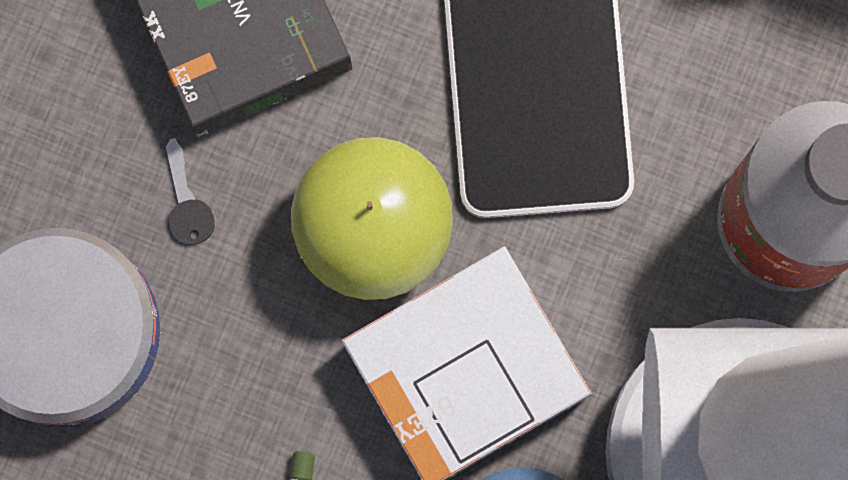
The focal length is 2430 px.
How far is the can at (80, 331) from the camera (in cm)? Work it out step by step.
Actual size ≈ 8.4 cm
Edges: (80, 231), (80, 425)
Size in pixels = 425 − 231 = 194 px
Depth = focal length × actual size / size in pixels = 2430 × 8.4 / 194 = 105.2 cm
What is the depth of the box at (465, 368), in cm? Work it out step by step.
Actual size ≈ 8.2 cm
Edges: (384, 415), (548, 321)
Size in pixels = √((548 − 384)² + (415 − 321)²) = 189 px
Depth = focal length × actual size / size in pixels = 2430 × 8.2 / 189 = 105.4 cm
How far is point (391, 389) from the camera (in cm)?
104.4
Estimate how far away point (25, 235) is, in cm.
105.1
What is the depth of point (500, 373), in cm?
104.5
